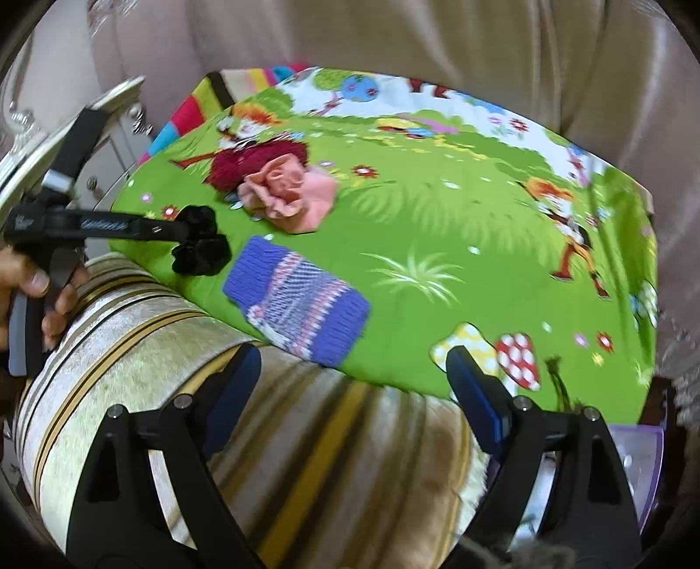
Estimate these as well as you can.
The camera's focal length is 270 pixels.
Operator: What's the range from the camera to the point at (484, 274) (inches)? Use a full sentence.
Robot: The point at (484, 274) appears at a camera distance of 10.3 in.
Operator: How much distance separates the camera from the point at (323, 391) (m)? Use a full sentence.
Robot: The estimated depth of the point at (323, 391) from the camera is 0.157 m.
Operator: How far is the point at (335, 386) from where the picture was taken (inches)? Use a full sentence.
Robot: From where the picture was taken, the point at (335, 386) is about 6.6 in away.
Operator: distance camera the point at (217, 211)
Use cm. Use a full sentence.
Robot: Seen from the camera, the point at (217, 211) lies at a depth of 31.4 cm.
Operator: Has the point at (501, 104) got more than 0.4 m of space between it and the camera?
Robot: yes
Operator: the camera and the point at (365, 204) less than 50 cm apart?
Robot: yes
